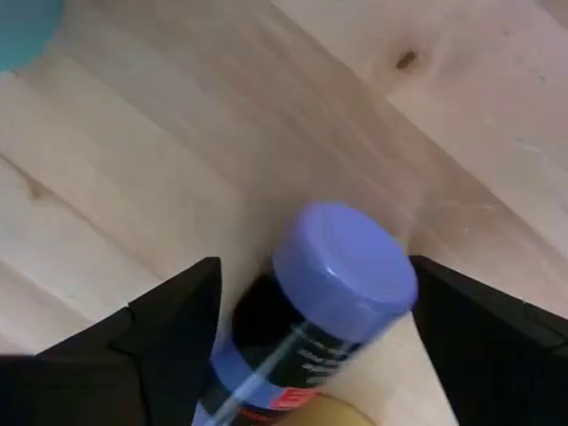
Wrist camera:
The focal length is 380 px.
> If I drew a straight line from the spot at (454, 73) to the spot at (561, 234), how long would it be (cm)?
5 centimetres
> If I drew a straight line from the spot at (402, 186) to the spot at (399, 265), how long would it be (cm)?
2 centimetres
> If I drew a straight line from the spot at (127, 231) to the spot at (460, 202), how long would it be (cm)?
10 centimetres
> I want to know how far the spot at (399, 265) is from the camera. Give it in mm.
89 millimetres
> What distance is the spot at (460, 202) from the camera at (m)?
0.10 metres
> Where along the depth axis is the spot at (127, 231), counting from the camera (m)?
0.13 metres
